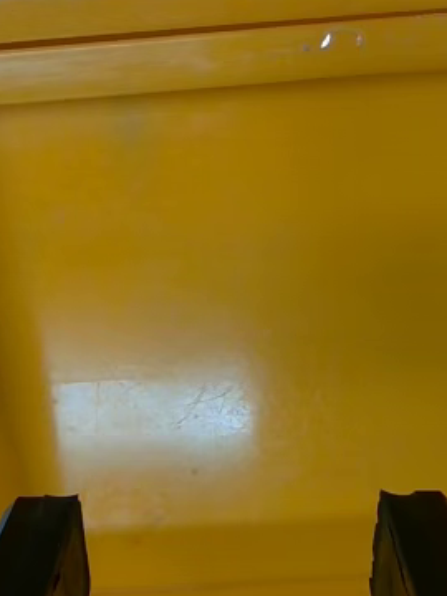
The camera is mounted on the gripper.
Prompt: Which one is farther, camera-wise: the yellow bin at (283,272) or the spot at pixel (194,571)?
Response: spot at pixel (194,571)

Prompt: Which one is farther, camera-wise: the spot at pixel (404,0) or the spot at pixel (421,413)?
Response: spot at pixel (421,413)

Prompt: Calculate the distance from the yellow bin at (283,272) to the spot at pixel (32,386). Measure in mm. Number only.
Response: 126

Prompt: Say the depth of the spot at pixel (20,336). Measure in mm. Number only.
Response: 291

Prompt: What's the range from the camera to the spot at pixel (386,312) (mm)? Number only.
Response: 283

Prompt: Depth reading at the spot at pixel (100,45) (mm)? Number only.
Response: 172

Prompt: What is the depth value of the spot at pixel (32,386) (mm)? Number only.
Response: 304

Prompt: I want to know how far the spot at pixel (100,45) is from the spot at pixel (194,571). Measure in mm. Number only.
Response: 281

